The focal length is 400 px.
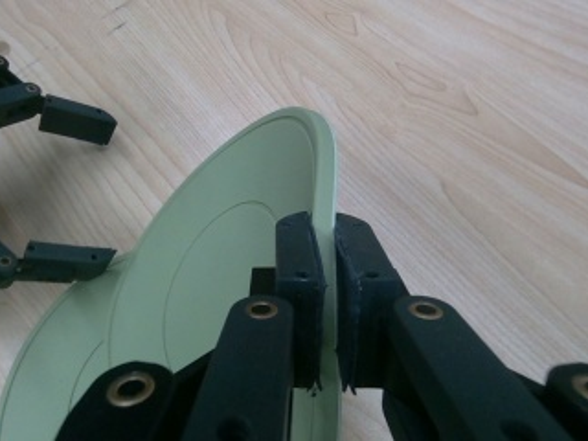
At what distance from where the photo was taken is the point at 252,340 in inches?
2.51

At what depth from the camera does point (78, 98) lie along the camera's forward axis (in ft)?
0.934

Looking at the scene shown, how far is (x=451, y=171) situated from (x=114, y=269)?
0.189 metres

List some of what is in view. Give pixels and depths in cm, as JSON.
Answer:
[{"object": "plate", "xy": [199, 276], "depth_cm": 18.4}]

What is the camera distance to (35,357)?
19.9cm

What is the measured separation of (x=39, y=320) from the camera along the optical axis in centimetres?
20.5

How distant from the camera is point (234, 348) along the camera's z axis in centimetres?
6.2

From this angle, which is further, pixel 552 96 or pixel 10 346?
pixel 552 96

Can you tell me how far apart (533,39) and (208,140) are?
0.215 m

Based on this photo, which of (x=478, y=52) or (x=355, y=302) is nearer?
(x=355, y=302)

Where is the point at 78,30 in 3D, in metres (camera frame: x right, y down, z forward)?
(-0.175, -0.154, 0.316)

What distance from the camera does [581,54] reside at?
245mm

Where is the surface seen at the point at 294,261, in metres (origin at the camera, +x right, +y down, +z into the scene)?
(0.000, 0.009, 0.084)

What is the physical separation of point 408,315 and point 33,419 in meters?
0.197

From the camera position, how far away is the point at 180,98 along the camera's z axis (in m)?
0.271

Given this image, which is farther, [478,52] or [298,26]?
[298,26]

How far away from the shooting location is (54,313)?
207 mm

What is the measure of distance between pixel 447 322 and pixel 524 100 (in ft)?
0.718
